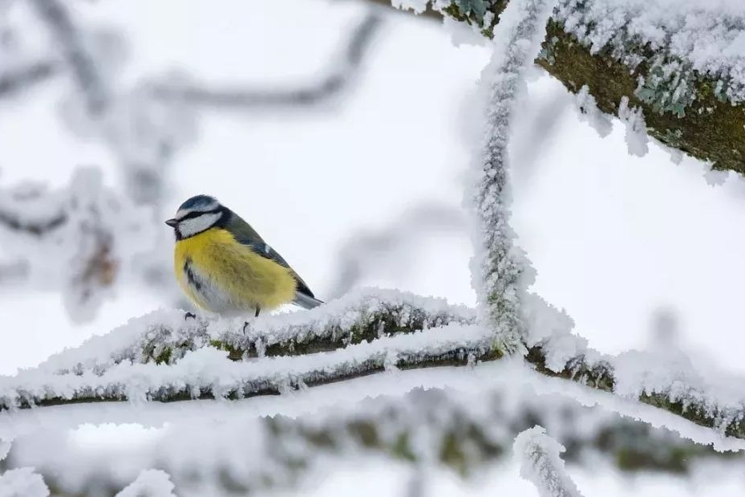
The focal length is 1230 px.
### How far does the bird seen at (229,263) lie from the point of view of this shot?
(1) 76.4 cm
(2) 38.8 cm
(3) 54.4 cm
(1) 76.4 cm

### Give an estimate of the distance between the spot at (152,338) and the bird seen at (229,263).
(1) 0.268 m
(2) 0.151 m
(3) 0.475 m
(1) 0.268 m

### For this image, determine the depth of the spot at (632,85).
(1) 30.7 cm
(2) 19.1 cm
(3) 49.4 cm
(3) 49.4 cm

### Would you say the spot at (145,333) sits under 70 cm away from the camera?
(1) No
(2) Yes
(2) Yes

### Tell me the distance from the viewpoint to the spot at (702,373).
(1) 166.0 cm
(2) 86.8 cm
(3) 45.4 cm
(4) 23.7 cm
(3) 45.4 cm

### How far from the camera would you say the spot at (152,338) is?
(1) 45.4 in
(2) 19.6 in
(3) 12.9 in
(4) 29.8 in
(2) 19.6 in

